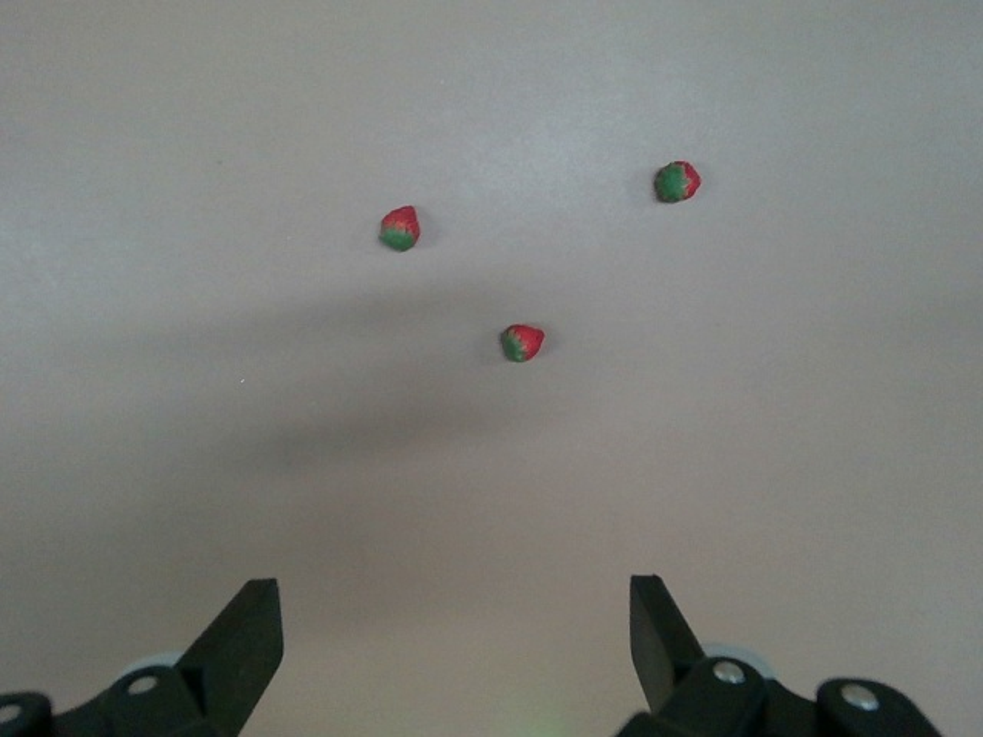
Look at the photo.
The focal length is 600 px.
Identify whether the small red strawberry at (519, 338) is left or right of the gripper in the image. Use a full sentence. Relative to the gripper, the small red strawberry at (519, 338) is on the right.
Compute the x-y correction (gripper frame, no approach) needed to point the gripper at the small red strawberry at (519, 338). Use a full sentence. The alignment correction needed for the small red strawberry at (519, 338) in the tool frame is 3.5 centimetres right and 4.7 centimetres up.
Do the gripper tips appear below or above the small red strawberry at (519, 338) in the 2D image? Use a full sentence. The gripper tips appear below the small red strawberry at (519, 338) in the 2D image.
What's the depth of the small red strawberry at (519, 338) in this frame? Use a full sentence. The scene depth at the small red strawberry at (519, 338) is 50.8 centimetres.
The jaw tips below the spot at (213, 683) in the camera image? No.
